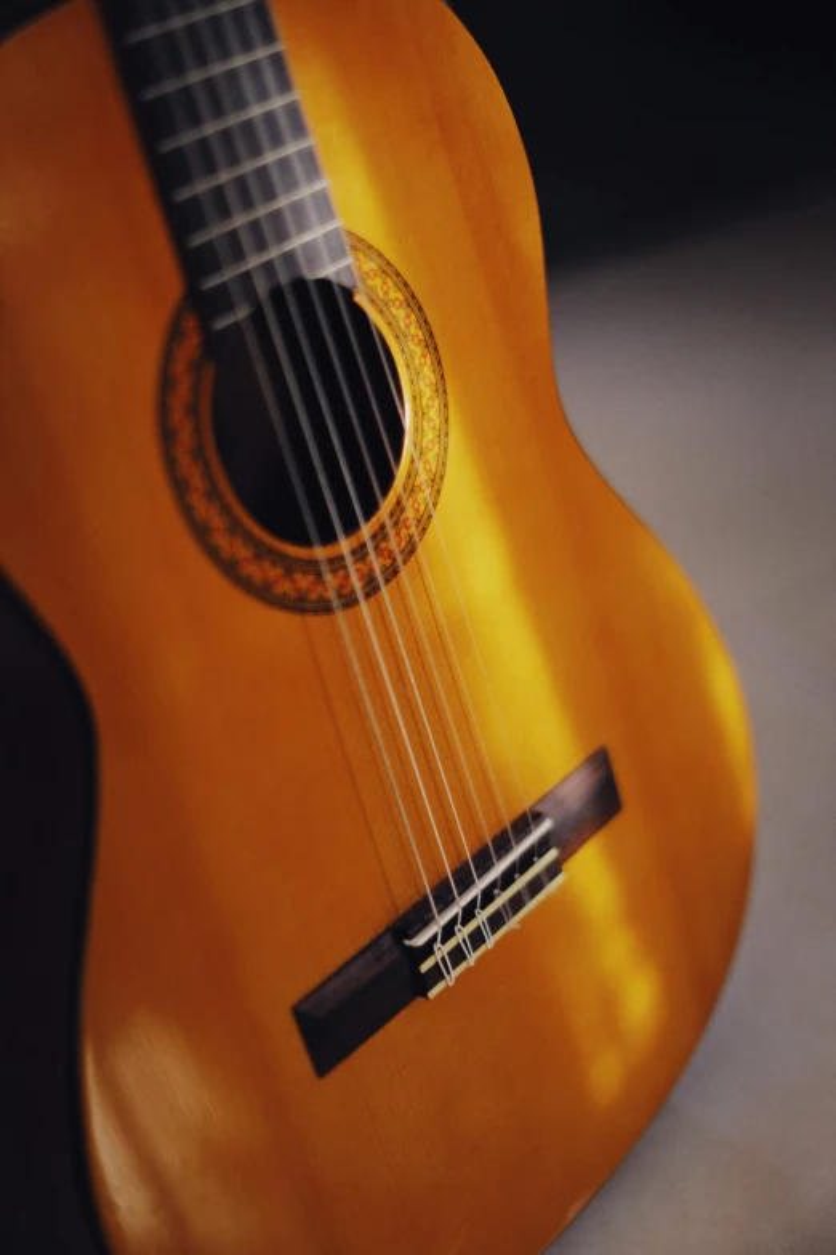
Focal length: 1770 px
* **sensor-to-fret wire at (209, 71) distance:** 55.2 cm.
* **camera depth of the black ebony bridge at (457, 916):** 63.0 cm.
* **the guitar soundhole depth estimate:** 59.4 cm.
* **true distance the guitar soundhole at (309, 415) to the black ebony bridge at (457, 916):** 18.5 cm.
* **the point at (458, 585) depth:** 63.6 cm.
